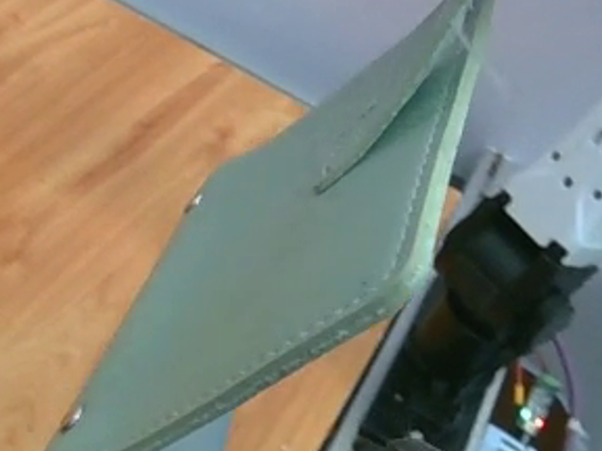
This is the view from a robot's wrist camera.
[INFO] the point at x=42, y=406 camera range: 21 inches
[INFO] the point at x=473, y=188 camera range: 35 inches
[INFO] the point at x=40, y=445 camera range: 20 inches
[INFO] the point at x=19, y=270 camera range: 24 inches
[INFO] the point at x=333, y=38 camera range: 37 inches
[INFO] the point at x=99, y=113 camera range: 30 inches
